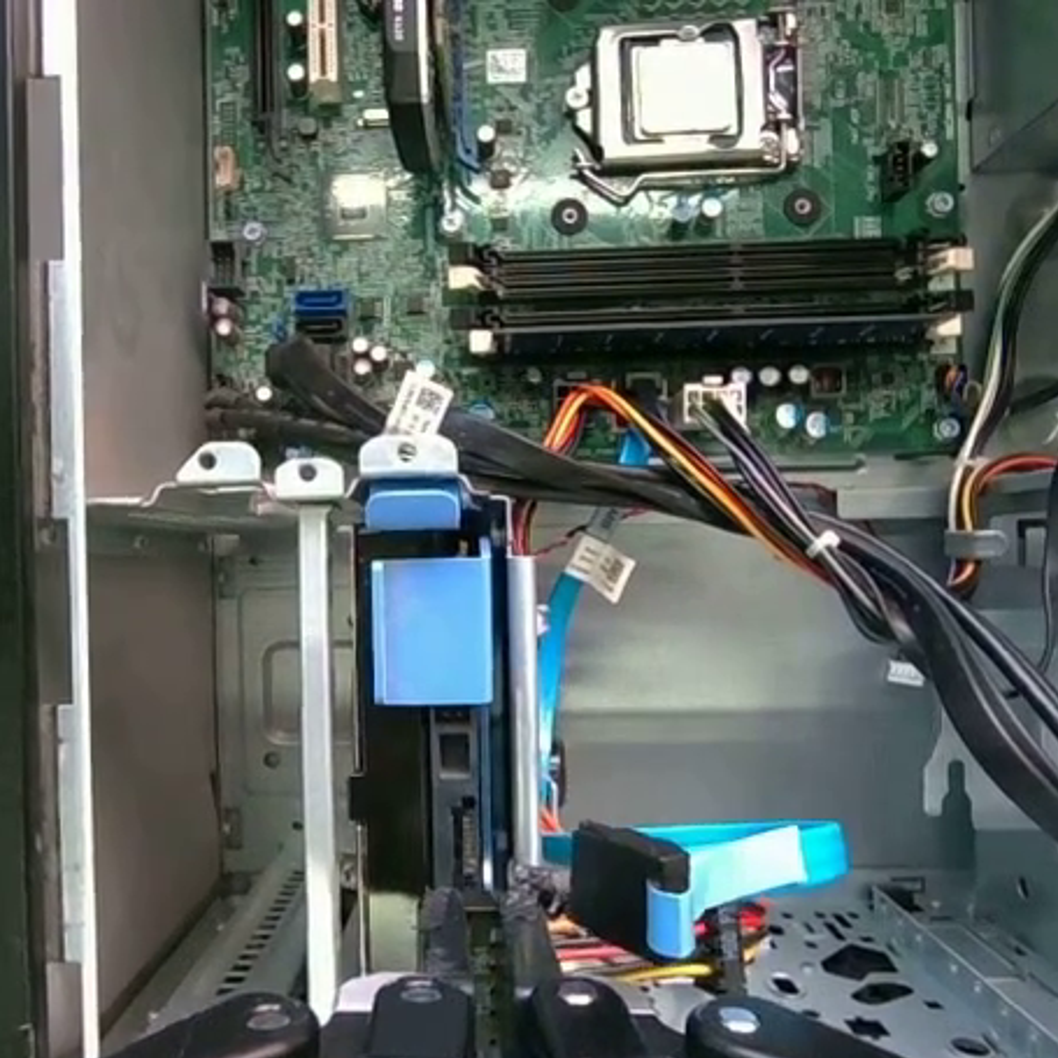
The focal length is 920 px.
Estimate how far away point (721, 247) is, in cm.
29.1
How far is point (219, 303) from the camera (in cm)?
29.7
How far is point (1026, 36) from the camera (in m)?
0.27
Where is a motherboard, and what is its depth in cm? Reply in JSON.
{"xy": [675, 198], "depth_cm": 29.7}
